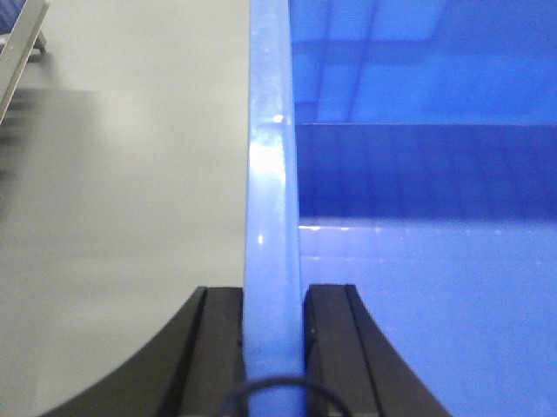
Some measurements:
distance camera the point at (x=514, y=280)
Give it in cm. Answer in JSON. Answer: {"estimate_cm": 30.5}
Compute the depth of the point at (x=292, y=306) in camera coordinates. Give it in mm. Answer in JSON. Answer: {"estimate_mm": 109}
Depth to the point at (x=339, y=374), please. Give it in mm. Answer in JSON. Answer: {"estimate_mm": 80}
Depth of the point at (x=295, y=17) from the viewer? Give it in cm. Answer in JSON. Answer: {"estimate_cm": 26.2}
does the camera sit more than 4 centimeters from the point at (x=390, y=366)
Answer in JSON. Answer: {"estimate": true}
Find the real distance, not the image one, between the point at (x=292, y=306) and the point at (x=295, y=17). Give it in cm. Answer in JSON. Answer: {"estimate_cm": 20.4}
